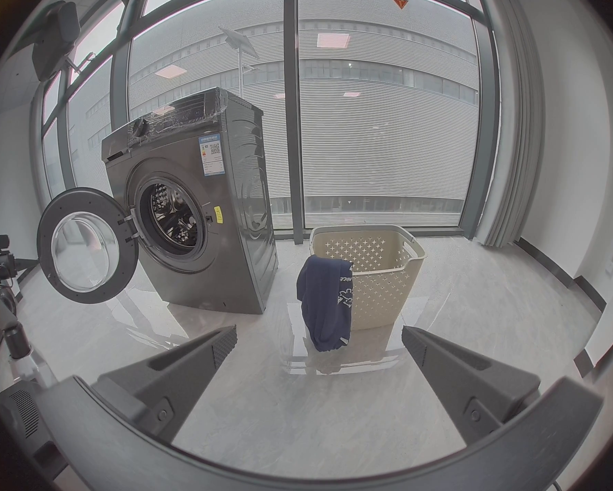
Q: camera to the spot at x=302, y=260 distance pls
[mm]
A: 1120 mm
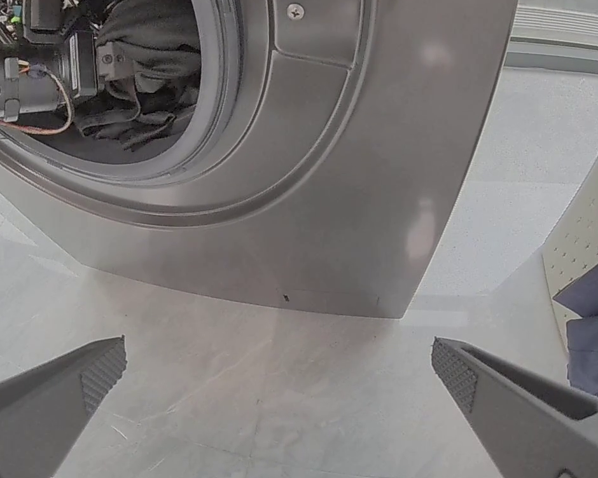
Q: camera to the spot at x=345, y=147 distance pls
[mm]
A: 198 mm
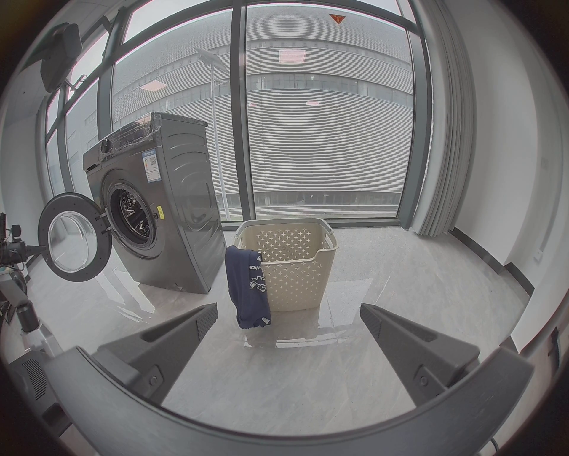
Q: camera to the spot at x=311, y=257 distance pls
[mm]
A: 781 mm
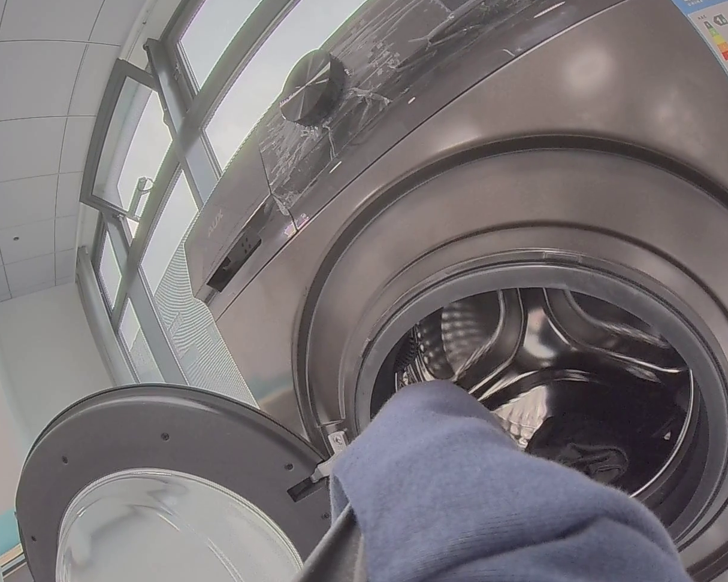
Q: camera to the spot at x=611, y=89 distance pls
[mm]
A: 123 mm
